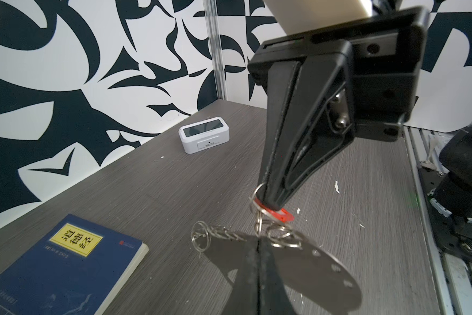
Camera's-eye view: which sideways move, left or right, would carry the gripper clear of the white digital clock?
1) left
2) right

2)

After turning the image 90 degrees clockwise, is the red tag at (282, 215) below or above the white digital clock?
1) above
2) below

2)

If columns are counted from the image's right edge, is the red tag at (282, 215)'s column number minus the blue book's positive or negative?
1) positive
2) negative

2)

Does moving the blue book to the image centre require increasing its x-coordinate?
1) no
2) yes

2)

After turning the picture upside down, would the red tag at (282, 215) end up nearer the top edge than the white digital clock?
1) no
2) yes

2)

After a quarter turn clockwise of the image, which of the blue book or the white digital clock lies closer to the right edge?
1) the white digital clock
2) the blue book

1)

